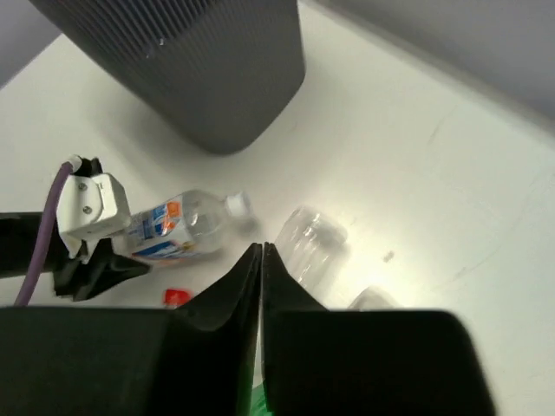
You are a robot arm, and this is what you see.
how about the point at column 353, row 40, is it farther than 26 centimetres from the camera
yes
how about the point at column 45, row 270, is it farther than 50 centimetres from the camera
no
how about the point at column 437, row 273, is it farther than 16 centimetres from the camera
yes
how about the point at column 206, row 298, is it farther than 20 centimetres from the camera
no
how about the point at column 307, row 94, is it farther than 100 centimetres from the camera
no
